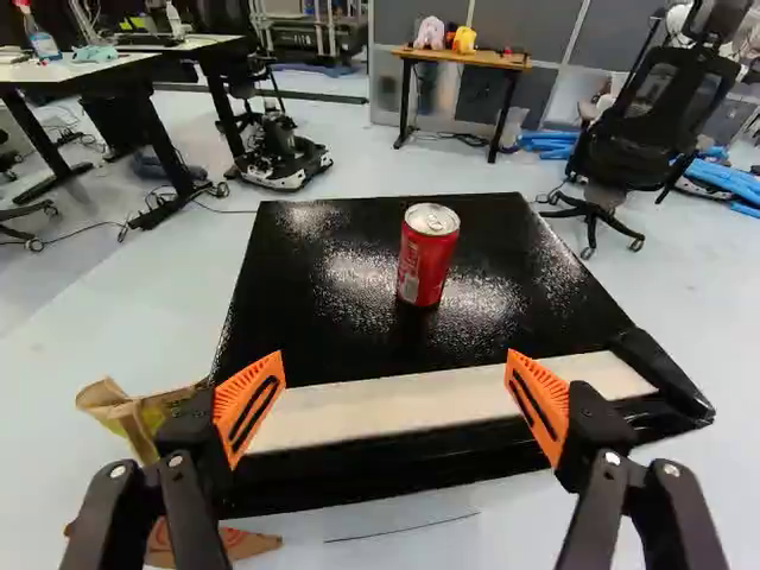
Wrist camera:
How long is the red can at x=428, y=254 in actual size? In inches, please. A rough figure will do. Roughly 5 inches.
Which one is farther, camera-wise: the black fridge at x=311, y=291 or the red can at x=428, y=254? The black fridge.
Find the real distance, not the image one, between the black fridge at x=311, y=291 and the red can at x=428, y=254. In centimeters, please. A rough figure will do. Roughly 15 centimeters.
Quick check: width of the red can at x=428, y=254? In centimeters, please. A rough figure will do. Roughly 5 centimeters.
